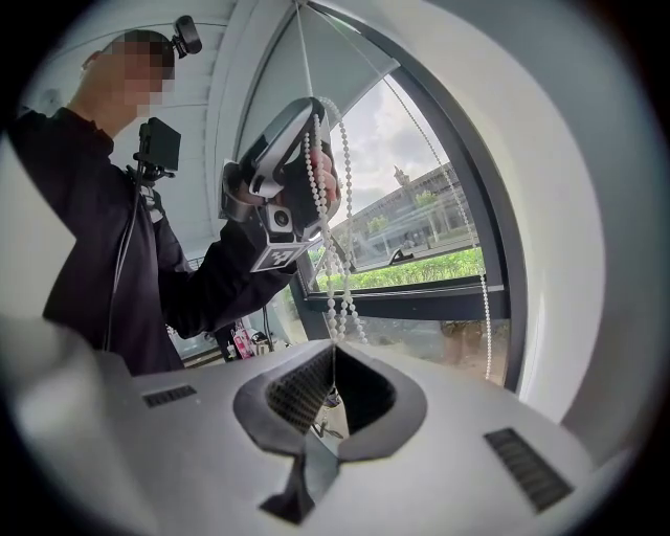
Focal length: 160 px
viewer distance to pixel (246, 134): 0.974 m
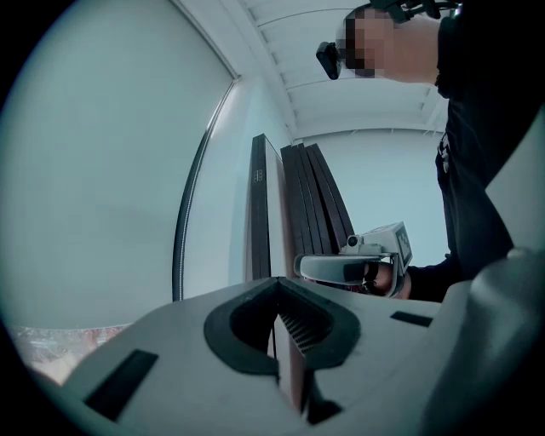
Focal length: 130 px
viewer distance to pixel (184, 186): 0.492 m
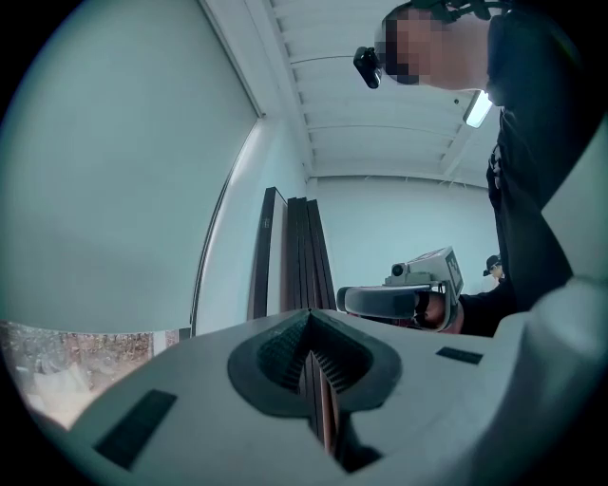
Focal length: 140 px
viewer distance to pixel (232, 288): 0.586 m
